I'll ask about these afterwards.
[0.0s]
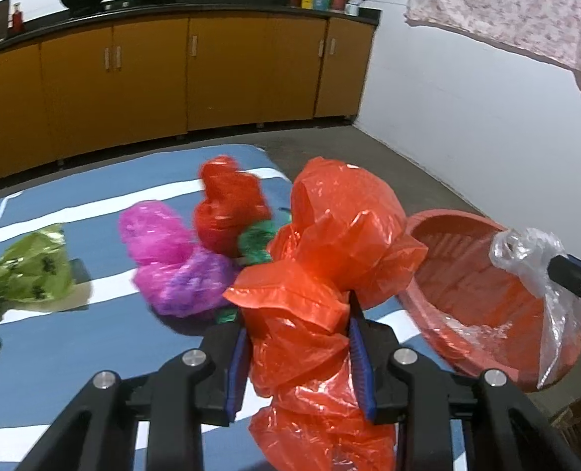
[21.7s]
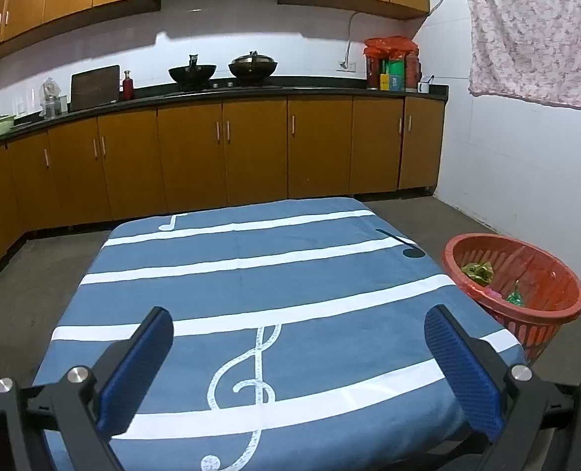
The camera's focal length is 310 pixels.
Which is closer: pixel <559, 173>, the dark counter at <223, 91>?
Pixel <559, 173>.

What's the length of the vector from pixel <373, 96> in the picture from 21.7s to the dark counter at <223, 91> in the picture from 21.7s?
915 millimetres.

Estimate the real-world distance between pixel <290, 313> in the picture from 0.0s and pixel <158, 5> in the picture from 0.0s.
1774 millimetres.

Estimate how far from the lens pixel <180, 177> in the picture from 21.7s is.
1683 millimetres.

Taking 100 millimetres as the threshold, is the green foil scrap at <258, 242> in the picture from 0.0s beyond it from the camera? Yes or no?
Yes.

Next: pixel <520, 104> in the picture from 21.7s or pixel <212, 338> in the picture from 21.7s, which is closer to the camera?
Pixel <212, 338> in the picture from 21.7s.

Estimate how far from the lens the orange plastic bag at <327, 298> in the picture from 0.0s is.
97 millimetres.

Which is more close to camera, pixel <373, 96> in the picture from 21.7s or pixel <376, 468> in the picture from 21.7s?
Pixel <376, 468> in the picture from 21.7s.

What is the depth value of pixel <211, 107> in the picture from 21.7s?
1561 millimetres.

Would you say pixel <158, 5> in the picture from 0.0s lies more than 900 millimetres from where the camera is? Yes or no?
Yes.

